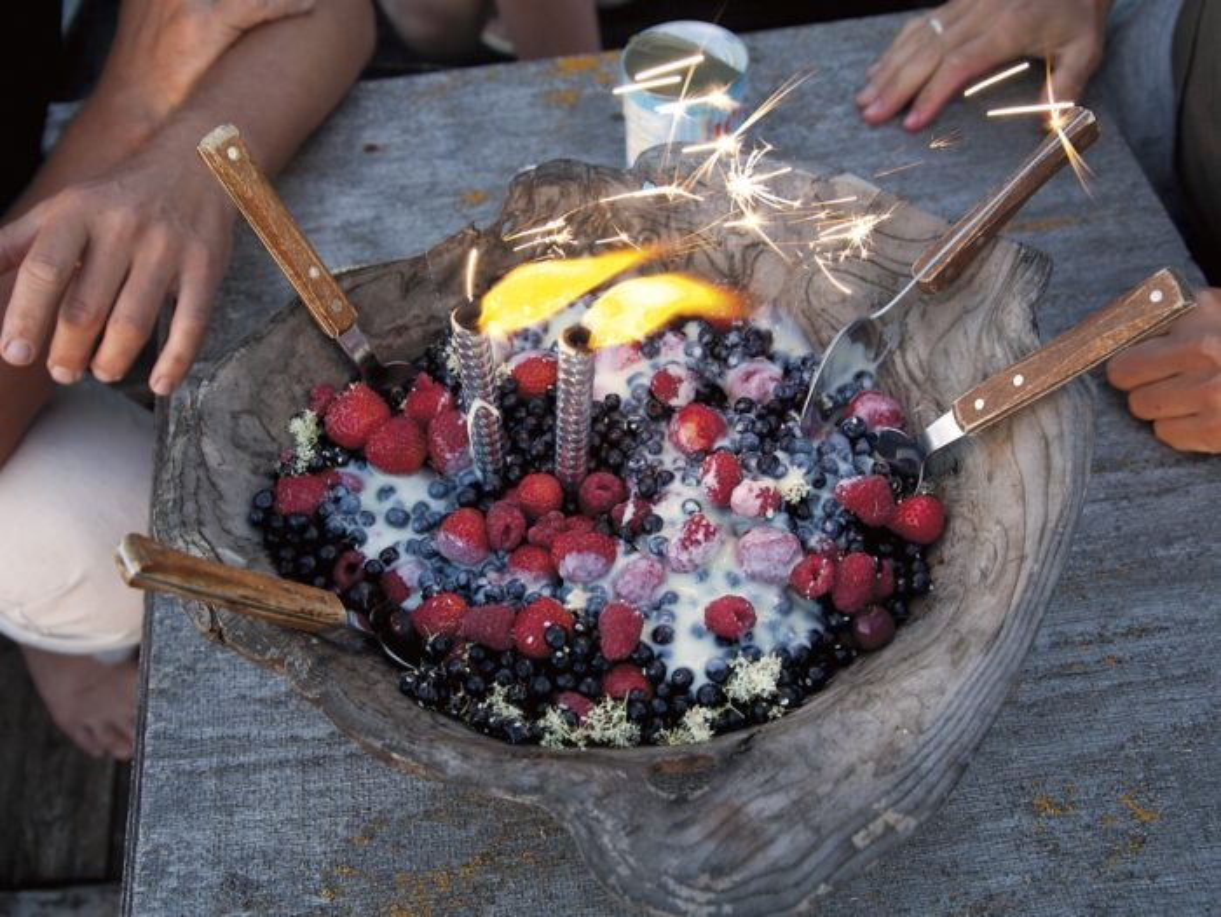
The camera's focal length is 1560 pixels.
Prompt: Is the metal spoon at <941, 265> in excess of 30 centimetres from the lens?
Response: yep

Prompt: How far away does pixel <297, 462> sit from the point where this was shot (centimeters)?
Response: 63.8

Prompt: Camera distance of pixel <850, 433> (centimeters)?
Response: 64.9

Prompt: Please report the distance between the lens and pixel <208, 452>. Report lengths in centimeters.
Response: 60.5

